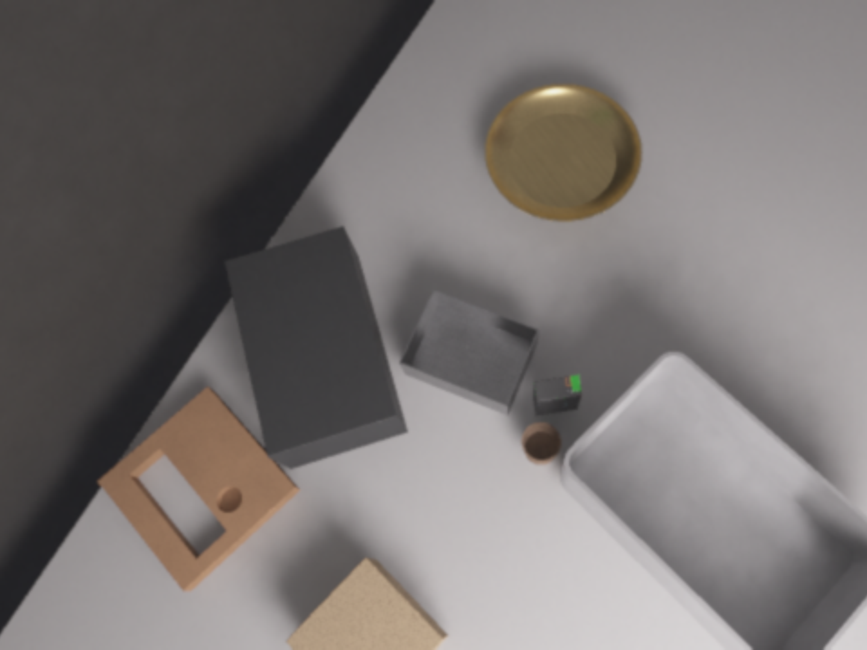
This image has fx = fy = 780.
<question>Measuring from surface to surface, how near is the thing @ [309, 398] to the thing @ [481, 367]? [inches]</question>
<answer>0.6</answer>
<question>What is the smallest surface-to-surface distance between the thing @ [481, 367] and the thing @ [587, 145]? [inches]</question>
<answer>5.7</answer>
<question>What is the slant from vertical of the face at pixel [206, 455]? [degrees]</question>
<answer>90</answer>
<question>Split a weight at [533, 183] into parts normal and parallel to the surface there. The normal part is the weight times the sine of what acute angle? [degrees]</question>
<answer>90</answer>
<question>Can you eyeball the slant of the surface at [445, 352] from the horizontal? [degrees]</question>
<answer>0</answer>
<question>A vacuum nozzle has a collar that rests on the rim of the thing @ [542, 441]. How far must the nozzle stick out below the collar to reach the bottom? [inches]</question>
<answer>1.3</answer>
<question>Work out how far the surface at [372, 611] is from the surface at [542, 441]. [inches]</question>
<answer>10.4</answer>
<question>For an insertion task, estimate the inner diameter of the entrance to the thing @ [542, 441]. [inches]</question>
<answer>1.6</answer>
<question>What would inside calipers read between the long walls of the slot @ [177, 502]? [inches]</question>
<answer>1.7</answer>
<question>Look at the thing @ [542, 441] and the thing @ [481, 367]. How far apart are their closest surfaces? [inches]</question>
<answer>1.2</answer>
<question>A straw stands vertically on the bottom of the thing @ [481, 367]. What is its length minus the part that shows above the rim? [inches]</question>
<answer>2.0</answer>
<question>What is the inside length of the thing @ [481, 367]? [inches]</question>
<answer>5.2</answer>
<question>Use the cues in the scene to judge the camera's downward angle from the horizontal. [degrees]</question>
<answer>70</answer>
